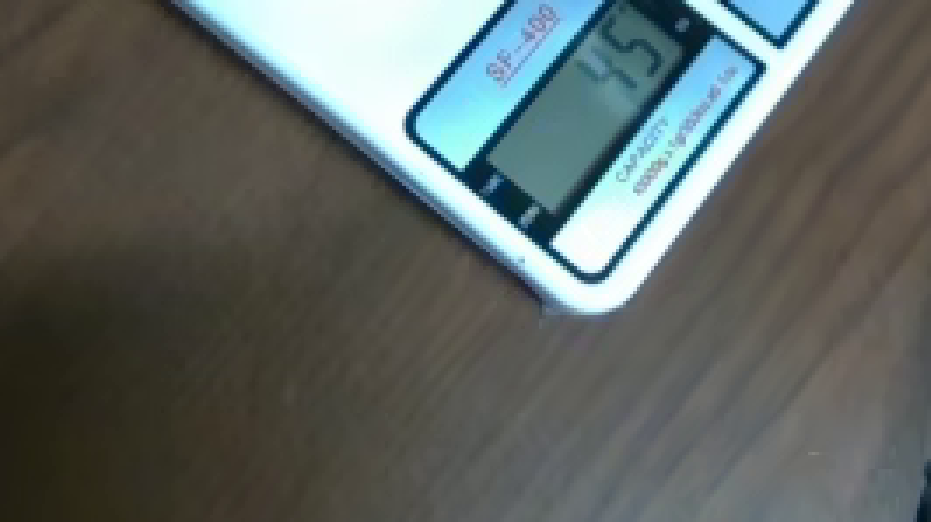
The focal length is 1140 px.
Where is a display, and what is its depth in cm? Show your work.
Position in the image: (621, 61)
Opposite edges: (554, 78), (622, 133)
Apparent size = √((622 − 554)² + (133 − 78)²) = 87 px
True size ≈ 1.9 cm
Depth = focal length × true size ÷ apparent size = 1140 × 1.9 ÷ 87 = 24.9 cm
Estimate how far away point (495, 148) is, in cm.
24.8
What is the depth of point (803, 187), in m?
0.27
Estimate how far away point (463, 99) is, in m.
0.25
